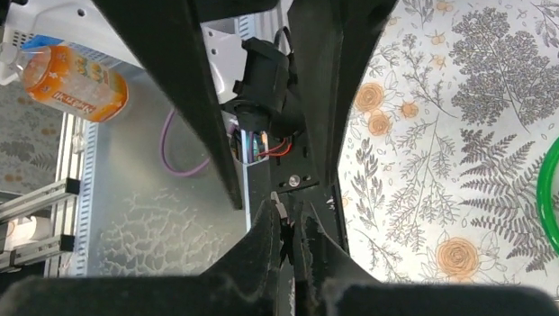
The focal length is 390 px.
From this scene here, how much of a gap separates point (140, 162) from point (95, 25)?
0.392m

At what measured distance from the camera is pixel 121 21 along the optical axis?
90 mm

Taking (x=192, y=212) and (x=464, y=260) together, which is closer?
(x=464, y=260)

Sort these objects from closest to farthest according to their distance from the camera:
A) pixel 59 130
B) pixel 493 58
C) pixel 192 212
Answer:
1. pixel 493 58
2. pixel 192 212
3. pixel 59 130

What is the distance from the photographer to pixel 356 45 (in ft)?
0.390

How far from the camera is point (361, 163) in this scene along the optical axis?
470mm

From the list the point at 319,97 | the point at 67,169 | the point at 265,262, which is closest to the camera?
the point at 265,262

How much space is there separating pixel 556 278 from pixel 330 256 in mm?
358

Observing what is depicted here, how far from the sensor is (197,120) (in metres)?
0.124

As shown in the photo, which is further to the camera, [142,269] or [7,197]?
[7,197]

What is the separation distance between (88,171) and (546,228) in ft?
2.387

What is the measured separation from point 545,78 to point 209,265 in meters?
0.463

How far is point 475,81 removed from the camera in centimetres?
42.7

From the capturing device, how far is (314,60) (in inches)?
5.53

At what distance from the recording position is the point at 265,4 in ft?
0.514

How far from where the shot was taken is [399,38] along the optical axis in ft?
1.609

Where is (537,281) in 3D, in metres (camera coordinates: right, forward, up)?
(0.239, 0.349, -0.114)

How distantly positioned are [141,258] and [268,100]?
35.5 cm

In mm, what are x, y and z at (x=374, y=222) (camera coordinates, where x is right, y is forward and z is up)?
(109, 442, -74)

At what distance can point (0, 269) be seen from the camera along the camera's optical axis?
2.536 ft

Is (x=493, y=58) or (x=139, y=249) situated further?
(x=139, y=249)

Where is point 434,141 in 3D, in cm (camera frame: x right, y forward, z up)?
(17.5, 43.2, 1.8)

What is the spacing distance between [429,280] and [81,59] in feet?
2.071
